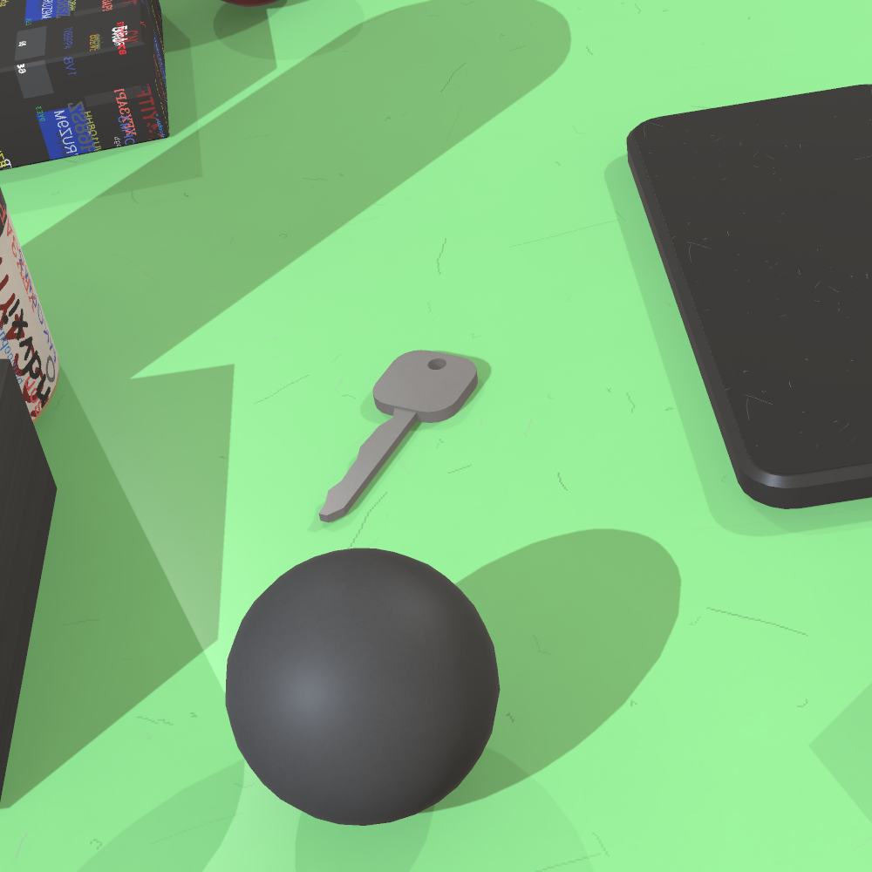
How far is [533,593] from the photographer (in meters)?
0.306

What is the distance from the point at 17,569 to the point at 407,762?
0.100 meters

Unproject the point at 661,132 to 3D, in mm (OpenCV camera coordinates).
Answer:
(55, -74, 411)

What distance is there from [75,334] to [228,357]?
4.1cm

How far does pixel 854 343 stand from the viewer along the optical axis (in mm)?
336

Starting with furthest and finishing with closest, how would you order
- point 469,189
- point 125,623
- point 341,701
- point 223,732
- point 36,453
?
1. point 469,189
2. point 36,453
3. point 125,623
4. point 223,732
5. point 341,701

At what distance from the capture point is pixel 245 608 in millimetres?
313

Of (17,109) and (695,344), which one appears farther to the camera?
(17,109)

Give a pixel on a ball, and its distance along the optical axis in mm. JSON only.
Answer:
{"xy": [362, 686], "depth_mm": 243}

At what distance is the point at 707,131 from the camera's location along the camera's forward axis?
40.8cm

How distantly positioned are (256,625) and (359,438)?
98mm

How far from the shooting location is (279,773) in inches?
9.86

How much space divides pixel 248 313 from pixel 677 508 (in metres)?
0.121

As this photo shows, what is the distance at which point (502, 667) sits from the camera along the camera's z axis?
292 millimetres

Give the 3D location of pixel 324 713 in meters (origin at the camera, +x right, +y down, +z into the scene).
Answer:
(-0.016, 0.040, 0.243)

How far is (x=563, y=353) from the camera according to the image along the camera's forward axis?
1.182 feet

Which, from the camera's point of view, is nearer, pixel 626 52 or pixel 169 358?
pixel 169 358

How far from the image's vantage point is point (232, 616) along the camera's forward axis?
311mm
